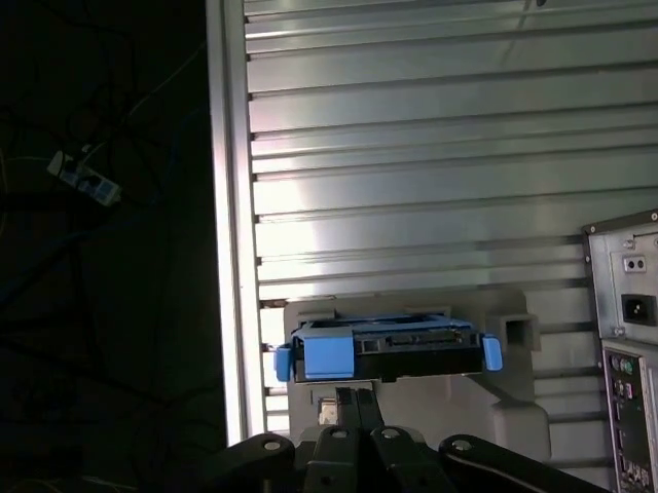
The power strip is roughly 8 cm across.
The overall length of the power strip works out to 25 cm.
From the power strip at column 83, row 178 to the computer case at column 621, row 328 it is 137 cm.
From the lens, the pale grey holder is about 24 cm away.
